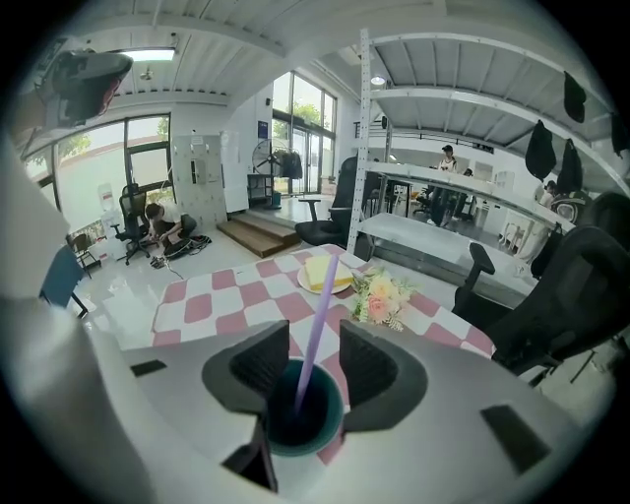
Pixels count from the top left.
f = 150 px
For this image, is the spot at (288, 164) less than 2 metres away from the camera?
no
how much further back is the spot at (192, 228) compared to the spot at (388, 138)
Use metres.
about 0.84 metres
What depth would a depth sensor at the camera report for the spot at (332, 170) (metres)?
about 5.55 metres
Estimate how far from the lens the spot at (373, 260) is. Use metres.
about 1.42 metres
